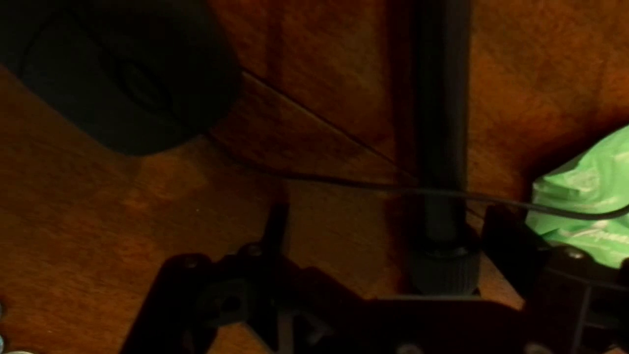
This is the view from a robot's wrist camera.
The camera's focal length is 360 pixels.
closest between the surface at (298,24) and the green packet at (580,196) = the surface at (298,24)
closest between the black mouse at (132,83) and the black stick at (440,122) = the black mouse
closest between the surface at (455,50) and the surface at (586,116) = the surface at (455,50)
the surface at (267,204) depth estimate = 0.162 metres
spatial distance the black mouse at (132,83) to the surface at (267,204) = 0.076 metres
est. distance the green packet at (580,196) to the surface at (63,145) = 0.216 metres
